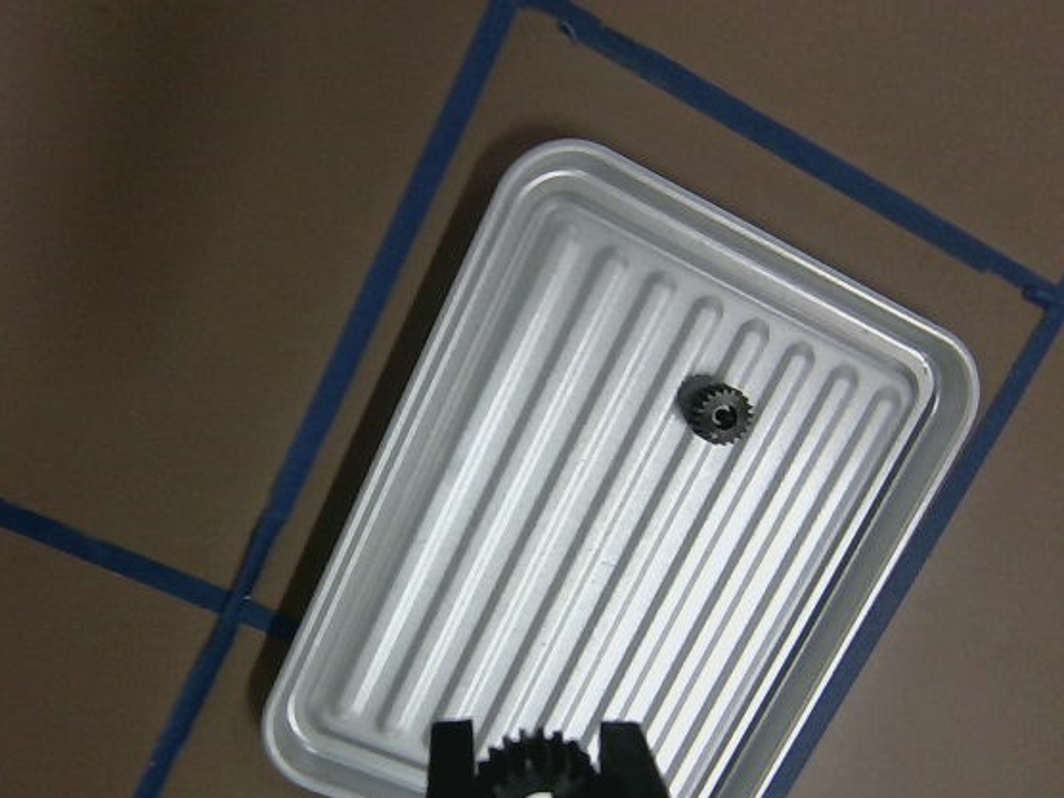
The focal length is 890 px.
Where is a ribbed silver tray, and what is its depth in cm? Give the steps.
Position in the image: (557, 563)
Edge pixels: (387, 433), (836, 657)
Size in pixels = √((836 - 387)² + (657 - 433)²) = 502 px
Actual size ≈ 20.2 cm
Distance = focal length · actual size / size in pixels = 890 · 20.2 / 502 = 35.8 cm
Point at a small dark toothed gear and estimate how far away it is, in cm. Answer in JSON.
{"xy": [532, 779], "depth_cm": 13.9}
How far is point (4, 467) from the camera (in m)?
0.32
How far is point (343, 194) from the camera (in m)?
0.31
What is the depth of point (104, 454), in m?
0.32
